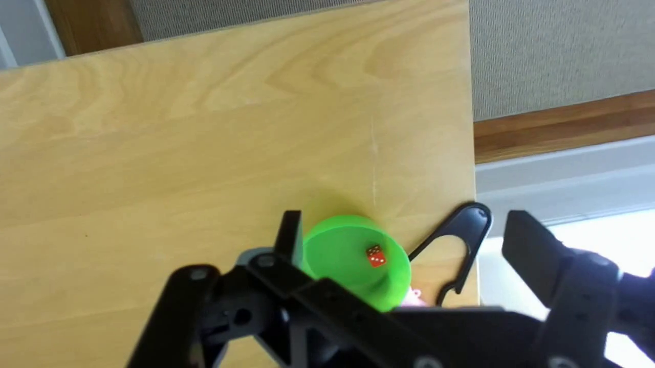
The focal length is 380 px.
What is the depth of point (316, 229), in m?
0.362
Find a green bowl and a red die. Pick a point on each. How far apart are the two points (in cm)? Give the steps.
Green bowl: at (340, 239), depth ≈ 38.7 cm
Red die: at (374, 252), depth ≈ 38.0 cm
Difference across the image ≈ 3.7 cm
Depth difference = 38.7 - 38.0 = 0.7 cm
Distance = sqrt(difference across the image^2 + depth difference^2) = sqrt(3.7^2 + 0.7^2) = 3.8 cm
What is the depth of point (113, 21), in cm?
100.9
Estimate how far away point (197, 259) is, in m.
0.399
